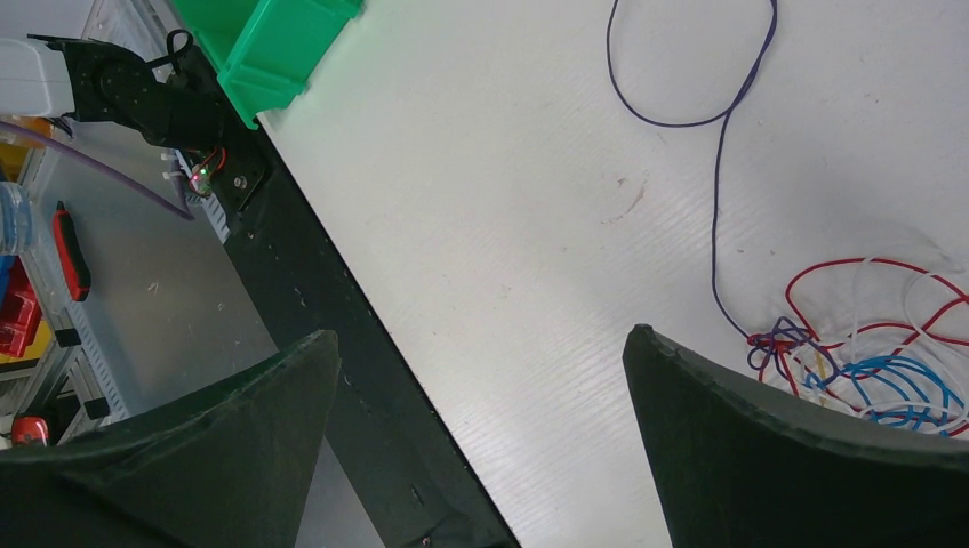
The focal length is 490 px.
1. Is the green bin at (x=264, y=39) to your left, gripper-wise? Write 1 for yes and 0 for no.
1
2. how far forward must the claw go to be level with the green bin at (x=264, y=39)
about 31.9 cm
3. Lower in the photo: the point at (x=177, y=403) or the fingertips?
the point at (x=177, y=403)
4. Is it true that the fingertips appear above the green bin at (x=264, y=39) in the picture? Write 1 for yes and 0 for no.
0
